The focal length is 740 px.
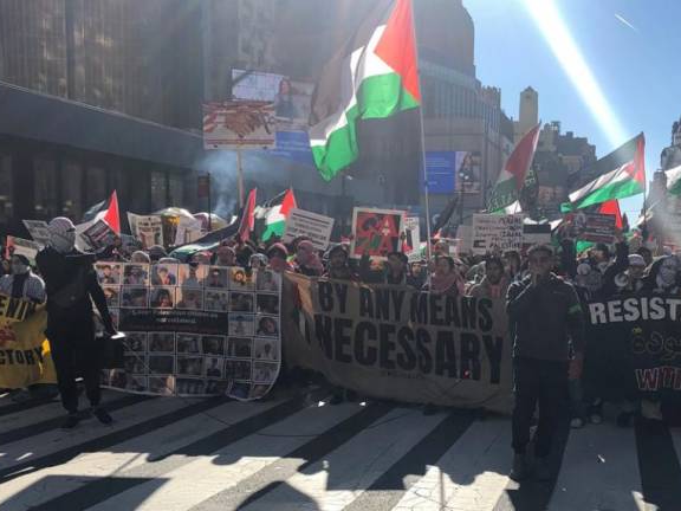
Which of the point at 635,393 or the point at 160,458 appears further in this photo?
the point at 635,393

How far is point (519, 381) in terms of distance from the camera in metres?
5.55

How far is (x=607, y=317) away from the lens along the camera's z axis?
23.6 feet

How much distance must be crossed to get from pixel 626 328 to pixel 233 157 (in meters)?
31.2

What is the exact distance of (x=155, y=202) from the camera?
30.7 m

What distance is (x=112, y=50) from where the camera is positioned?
3276cm

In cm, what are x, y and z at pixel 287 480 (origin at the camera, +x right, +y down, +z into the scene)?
(-38, 164, 536)

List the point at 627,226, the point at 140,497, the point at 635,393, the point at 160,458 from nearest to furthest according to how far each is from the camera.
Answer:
the point at 140,497
the point at 160,458
the point at 635,393
the point at 627,226

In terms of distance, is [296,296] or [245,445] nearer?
[245,445]

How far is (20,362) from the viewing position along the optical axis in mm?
7911

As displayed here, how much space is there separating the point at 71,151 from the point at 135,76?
1072 cm

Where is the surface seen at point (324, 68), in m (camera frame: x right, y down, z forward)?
(-0.22, -2.61, 10.26)

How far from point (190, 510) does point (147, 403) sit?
3178 millimetres

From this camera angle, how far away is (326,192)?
162ft

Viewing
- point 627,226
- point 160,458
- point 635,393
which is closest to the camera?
point 160,458

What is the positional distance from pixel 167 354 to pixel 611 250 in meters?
11.7

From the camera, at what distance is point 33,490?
5029 millimetres

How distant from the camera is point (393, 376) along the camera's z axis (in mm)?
7746

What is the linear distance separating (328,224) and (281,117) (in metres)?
36.8

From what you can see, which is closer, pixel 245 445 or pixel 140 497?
pixel 140 497

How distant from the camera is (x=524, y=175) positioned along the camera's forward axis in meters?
15.6

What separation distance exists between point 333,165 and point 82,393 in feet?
14.6

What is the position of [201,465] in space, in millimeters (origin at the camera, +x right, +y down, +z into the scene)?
(-1074, 1623, 5675)
